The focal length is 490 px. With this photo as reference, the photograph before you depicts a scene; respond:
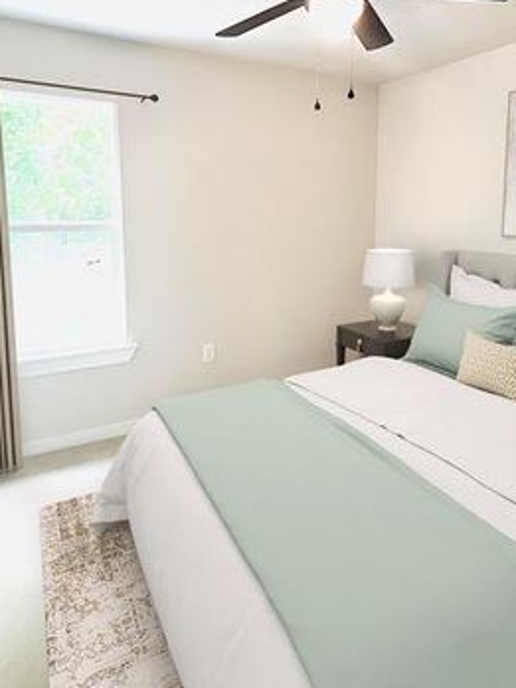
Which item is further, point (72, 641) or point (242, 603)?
point (72, 641)

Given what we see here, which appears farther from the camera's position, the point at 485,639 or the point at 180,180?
the point at 180,180

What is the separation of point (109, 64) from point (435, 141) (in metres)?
2.23

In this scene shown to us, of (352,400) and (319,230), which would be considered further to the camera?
(319,230)

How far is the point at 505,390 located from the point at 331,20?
5.71ft

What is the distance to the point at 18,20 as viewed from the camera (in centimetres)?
261

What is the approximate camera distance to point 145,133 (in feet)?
9.94

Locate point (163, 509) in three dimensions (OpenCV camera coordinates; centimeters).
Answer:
(-31, 54, 182)

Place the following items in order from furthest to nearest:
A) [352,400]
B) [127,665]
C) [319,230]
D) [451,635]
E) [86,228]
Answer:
[319,230], [86,228], [352,400], [127,665], [451,635]

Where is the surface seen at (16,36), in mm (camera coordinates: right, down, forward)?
(-1325, -1718, 2623)

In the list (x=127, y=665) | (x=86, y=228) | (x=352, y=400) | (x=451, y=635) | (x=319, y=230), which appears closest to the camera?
(x=451, y=635)

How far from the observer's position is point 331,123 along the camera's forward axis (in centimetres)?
353

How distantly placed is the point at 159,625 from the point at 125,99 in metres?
2.74

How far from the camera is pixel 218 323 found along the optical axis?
360 centimetres

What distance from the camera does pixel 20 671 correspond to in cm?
190

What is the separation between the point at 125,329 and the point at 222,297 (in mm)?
688

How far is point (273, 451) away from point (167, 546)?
446mm

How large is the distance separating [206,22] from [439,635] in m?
2.83

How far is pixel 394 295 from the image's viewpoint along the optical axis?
11.1 ft

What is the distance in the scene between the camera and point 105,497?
2.41 meters

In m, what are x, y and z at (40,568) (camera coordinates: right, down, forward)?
(-0.89, 0.91, 2.35)

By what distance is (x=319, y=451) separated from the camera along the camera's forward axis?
1806 mm

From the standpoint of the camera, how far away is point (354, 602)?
3.90 feet
